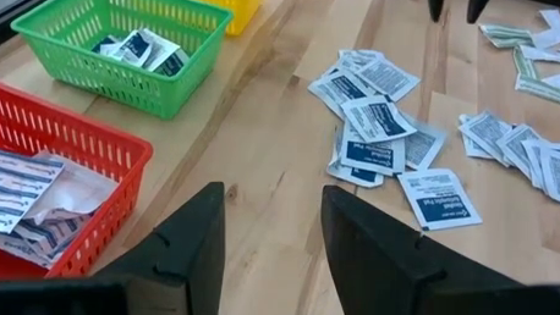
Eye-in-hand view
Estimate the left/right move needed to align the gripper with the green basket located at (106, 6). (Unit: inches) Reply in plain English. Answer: From here, 5.8 inches to the left.
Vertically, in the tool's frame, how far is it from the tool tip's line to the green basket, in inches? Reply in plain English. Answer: It's 1.5 inches up.
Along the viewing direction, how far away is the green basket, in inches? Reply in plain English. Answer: Approximately 15.5 inches.
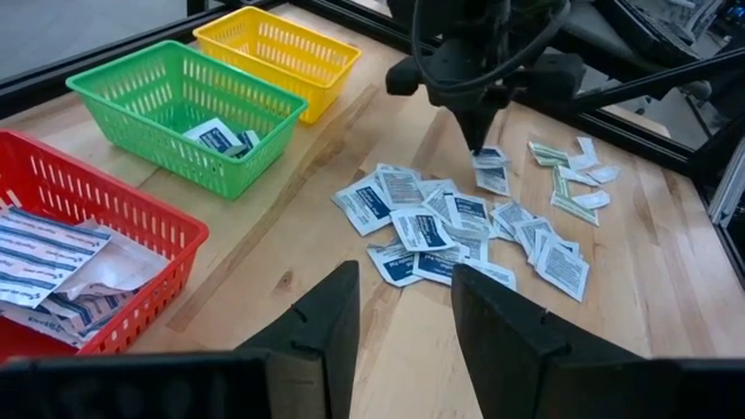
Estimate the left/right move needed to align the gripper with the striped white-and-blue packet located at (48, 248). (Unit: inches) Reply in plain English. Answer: From here, 8.0 inches to the left.
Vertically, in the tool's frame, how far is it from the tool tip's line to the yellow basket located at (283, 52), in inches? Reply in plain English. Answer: It's 3.3 inches up.
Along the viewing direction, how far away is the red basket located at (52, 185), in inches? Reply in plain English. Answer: Approximately 9.7 inches.
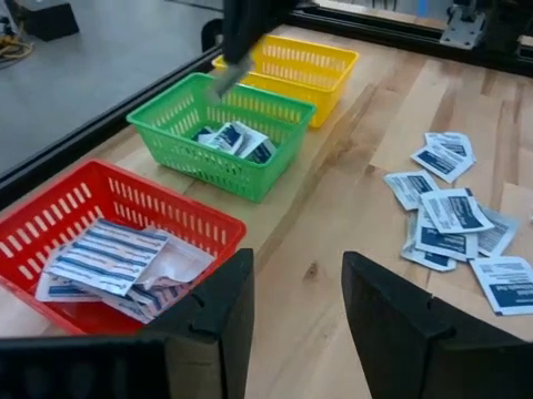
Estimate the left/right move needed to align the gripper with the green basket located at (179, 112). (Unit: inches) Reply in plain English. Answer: From here, 4.3 inches to the left.
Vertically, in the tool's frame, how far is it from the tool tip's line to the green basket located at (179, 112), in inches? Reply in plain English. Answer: It's 0.6 inches up.
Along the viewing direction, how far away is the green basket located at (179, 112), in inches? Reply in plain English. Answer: Approximately 15.5 inches.
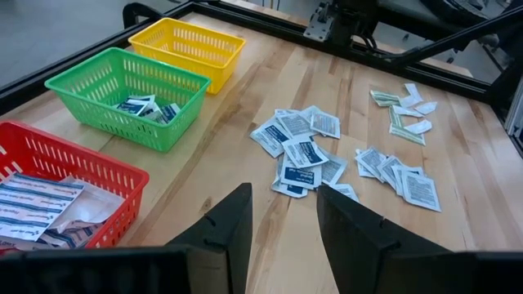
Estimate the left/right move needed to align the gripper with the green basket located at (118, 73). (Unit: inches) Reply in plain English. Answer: From here, 8.6 inches to the left.
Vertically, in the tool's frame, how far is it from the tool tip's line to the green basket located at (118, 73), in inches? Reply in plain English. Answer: It's 1.1 inches up.
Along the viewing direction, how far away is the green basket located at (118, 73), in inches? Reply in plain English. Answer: Approximately 14.7 inches.
